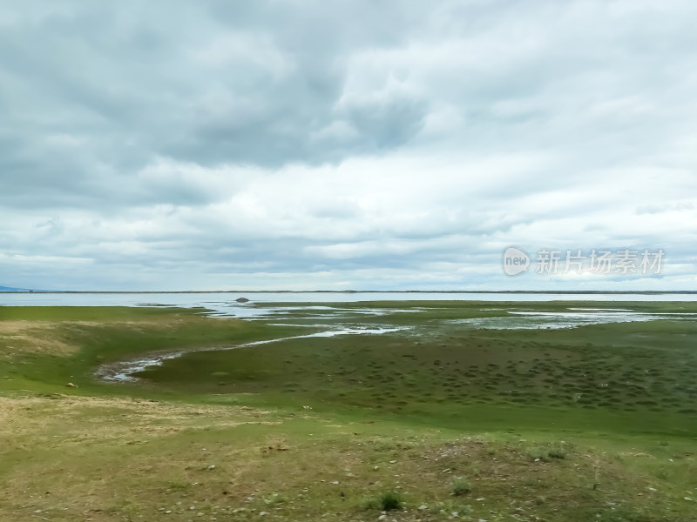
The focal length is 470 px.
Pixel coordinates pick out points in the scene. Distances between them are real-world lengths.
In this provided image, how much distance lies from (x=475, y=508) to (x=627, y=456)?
18.5 ft

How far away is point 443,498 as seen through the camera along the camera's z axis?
898 cm

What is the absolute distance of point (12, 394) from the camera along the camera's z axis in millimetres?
19641

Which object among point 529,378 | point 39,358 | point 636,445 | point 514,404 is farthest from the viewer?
point 39,358

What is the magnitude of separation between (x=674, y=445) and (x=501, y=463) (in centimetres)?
652

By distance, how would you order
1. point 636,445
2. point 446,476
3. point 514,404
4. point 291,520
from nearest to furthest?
point 291,520
point 446,476
point 636,445
point 514,404

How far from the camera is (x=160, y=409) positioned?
18.2m

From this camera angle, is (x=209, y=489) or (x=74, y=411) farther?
(x=74, y=411)

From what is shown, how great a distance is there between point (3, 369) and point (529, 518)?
29.9 meters

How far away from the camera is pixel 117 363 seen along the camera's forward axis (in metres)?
33.4

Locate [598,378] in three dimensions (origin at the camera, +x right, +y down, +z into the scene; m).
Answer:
(13.66, 6.46, 25.62)

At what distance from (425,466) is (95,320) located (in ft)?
158

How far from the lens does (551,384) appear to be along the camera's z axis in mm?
24844

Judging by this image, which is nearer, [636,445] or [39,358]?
[636,445]

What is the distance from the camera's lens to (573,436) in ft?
48.2

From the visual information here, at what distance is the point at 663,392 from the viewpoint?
2231cm

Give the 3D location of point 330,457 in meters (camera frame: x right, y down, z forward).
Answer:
(-0.44, 4.81, 11.46)

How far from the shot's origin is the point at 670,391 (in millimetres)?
22391

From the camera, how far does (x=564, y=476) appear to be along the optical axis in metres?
9.63

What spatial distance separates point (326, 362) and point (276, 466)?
20.7 meters

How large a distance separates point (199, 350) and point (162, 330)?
10113 mm

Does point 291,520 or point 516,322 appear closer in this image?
point 291,520

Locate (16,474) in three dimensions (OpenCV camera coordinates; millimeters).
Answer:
(-7488, 4831, 10578)
